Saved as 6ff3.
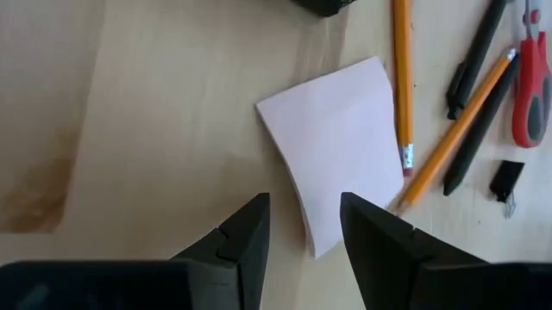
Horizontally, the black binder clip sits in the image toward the right.
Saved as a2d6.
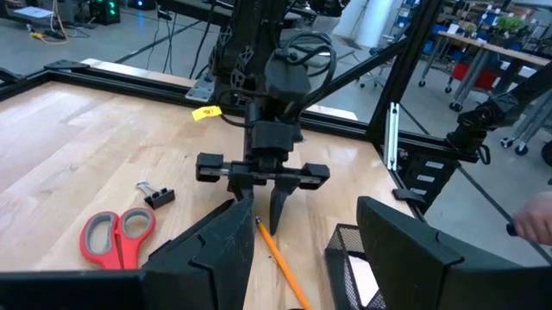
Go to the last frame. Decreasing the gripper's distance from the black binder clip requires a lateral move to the left.
